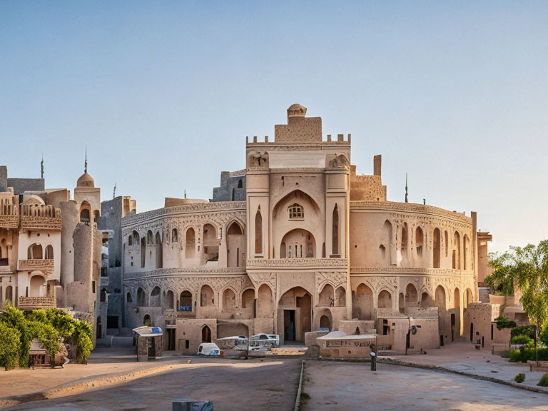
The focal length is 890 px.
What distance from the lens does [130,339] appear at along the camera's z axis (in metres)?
70.9

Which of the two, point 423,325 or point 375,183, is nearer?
point 423,325

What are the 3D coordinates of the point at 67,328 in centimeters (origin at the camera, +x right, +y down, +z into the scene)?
(-1226, 731, 5353)

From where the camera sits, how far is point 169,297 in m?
69.0

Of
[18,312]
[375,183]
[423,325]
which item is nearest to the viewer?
[18,312]

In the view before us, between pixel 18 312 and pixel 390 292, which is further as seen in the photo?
pixel 390 292

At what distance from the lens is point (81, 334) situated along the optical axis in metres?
54.6

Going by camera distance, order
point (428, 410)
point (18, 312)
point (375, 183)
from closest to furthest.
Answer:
point (428, 410)
point (18, 312)
point (375, 183)

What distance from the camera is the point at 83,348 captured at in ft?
178

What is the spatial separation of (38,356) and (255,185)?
2101 centimetres

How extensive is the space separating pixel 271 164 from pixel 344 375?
26112 millimetres

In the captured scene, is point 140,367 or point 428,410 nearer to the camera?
point 428,410

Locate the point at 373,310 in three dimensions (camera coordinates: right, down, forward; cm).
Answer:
(738, 775, 6603)

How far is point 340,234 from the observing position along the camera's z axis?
212 ft

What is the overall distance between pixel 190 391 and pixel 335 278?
75.7 ft

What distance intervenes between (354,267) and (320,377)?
20.9m

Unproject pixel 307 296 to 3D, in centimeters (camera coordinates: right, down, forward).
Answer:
(253, 678, 6658)

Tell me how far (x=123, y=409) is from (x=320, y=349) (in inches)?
820

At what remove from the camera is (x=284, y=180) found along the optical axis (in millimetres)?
65389

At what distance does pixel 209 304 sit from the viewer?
67.6m

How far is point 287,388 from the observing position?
43004 mm

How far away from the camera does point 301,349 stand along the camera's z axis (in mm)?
59722

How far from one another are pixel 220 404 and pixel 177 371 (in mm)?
12983
